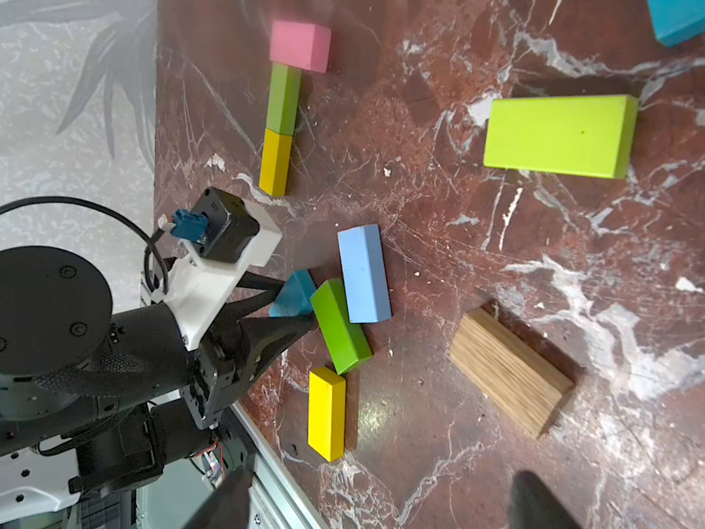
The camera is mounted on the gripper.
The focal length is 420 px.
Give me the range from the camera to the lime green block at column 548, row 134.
18.6 cm
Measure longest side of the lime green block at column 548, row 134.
6.2 cm
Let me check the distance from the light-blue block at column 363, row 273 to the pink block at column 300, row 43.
16.7 cm
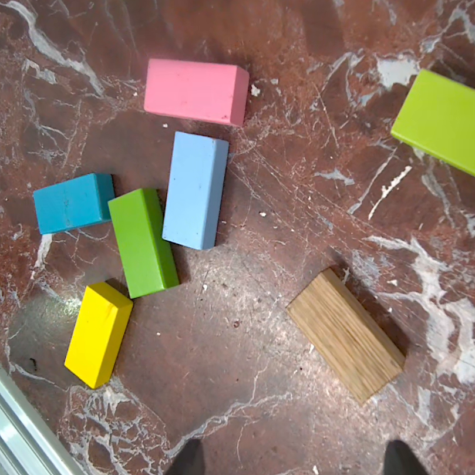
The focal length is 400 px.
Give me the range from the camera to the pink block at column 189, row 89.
22.4 cm
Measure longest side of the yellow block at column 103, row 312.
6.4 cm
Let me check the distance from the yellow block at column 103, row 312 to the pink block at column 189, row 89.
14.5 cm
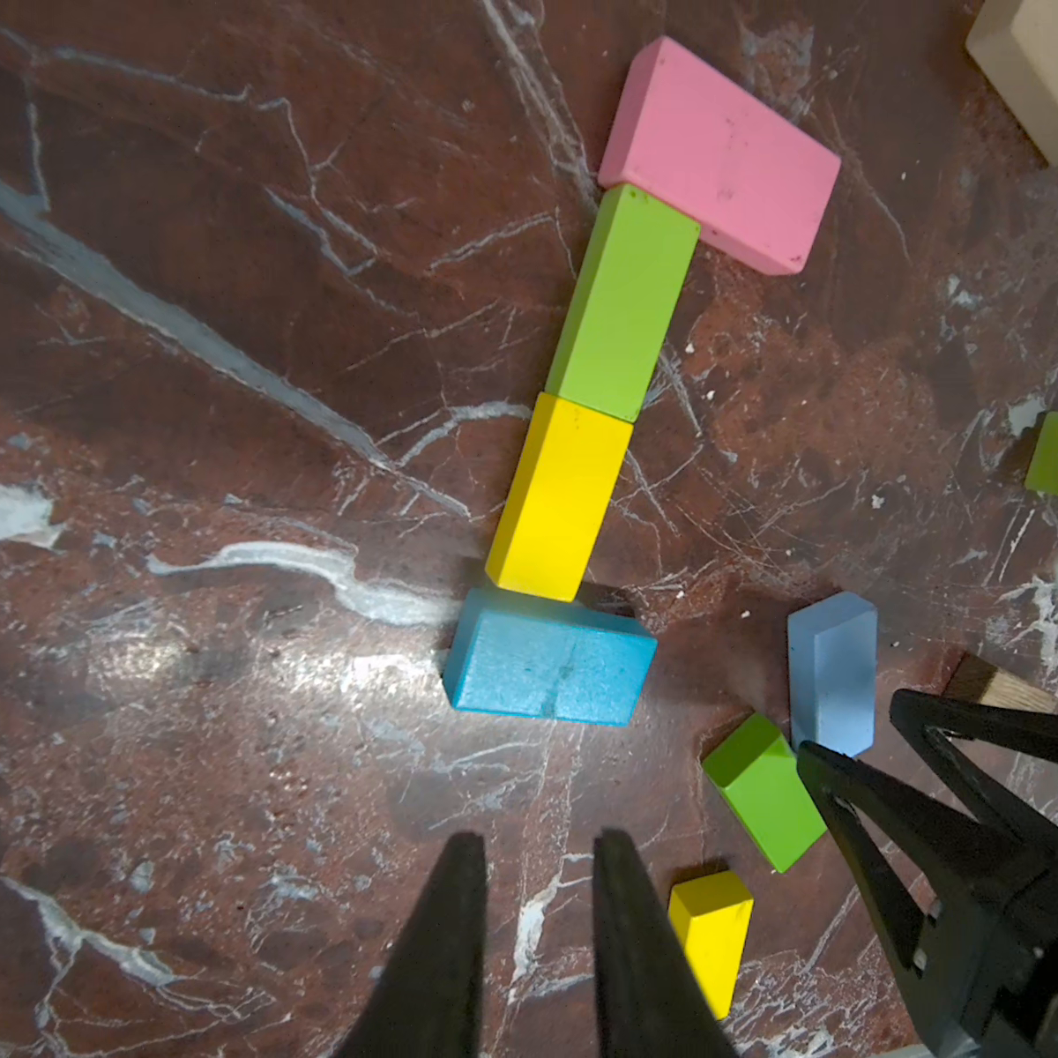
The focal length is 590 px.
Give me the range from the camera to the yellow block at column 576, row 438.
15.7 cm
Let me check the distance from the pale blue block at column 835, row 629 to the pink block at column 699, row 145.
15.3 cm
